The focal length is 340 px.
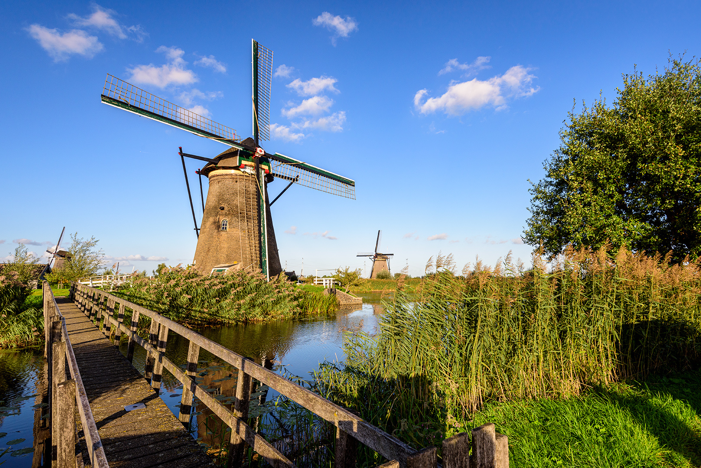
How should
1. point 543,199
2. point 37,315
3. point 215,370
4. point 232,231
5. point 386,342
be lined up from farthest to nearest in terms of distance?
point 232,231 > point 543,199 > point 37,315 > point 215,370 > point 386,342

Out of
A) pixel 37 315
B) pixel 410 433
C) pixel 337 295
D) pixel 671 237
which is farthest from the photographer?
pixel 337 295

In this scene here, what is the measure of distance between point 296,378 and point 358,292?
32.6 metres

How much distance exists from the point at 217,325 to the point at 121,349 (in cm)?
436

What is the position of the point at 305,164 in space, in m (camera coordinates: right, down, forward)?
(-3.05, -4.73, 23.27)

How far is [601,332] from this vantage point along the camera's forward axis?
5.05 m

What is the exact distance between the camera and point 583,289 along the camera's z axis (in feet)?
18.2

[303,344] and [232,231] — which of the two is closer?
[303,344]

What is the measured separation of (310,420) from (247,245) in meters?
18.0

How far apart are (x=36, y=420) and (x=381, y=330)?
20.0ft

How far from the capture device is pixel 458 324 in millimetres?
4680

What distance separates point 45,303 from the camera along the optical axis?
9852 mm

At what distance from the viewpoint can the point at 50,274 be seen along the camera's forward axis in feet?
107

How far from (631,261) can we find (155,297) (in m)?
14.1

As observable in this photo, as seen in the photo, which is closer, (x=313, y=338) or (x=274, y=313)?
(x=313, y=338)

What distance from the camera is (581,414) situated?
4195 millimetres

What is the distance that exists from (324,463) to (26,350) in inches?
445

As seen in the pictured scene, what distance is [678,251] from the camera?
13.8 m

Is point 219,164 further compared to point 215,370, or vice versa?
point 219,164

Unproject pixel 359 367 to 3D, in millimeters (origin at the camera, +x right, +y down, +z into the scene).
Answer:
(145, 2179, 5582)

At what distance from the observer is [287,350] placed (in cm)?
1081

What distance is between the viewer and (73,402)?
2311 millimetres

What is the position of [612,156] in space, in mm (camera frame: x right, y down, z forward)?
(10783, -3202, 14094)
